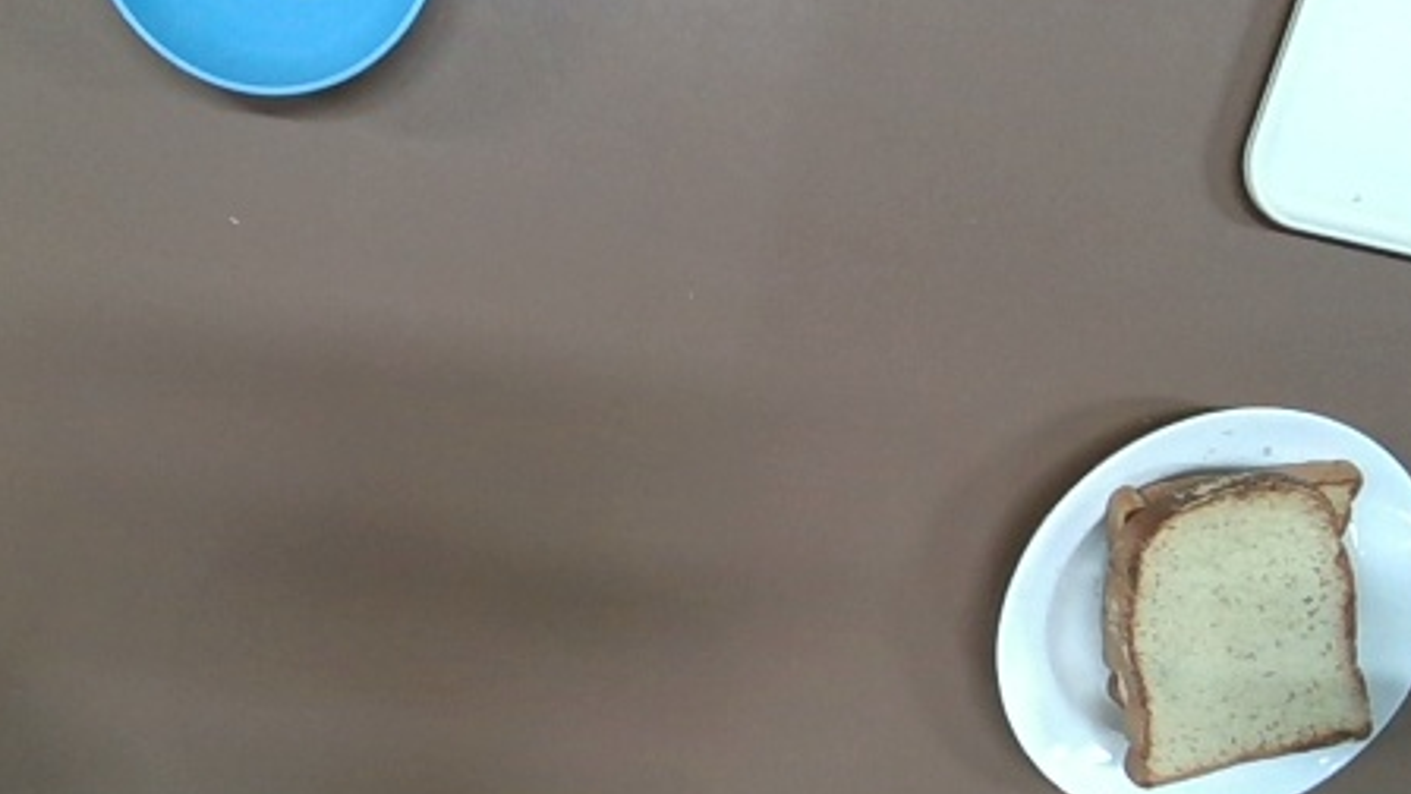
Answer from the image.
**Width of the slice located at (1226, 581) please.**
~11.1 centimetres

